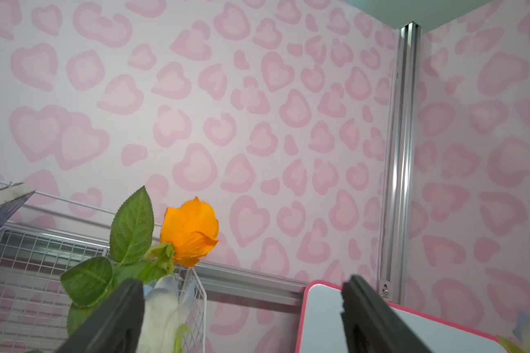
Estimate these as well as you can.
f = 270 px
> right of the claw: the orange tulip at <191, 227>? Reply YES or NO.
NO
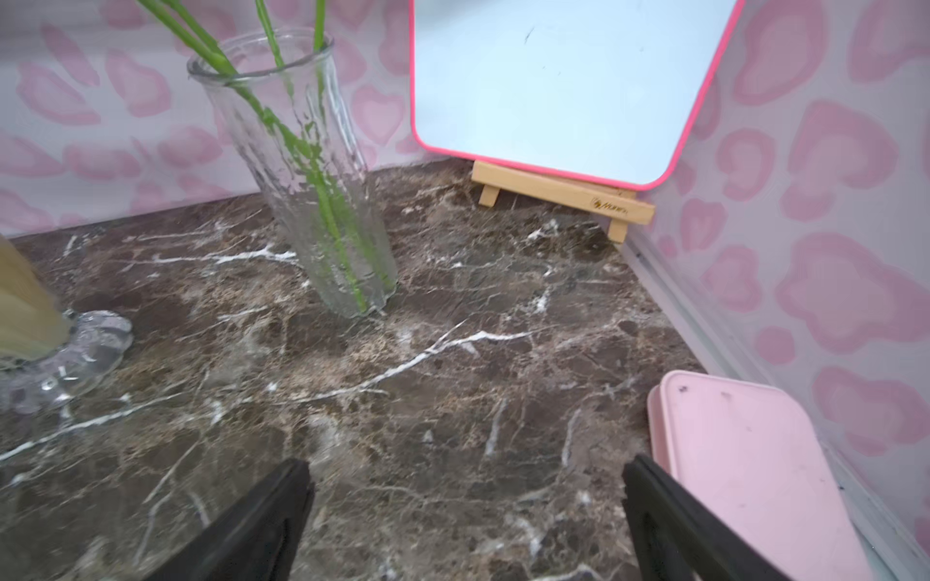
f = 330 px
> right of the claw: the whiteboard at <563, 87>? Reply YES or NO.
YES
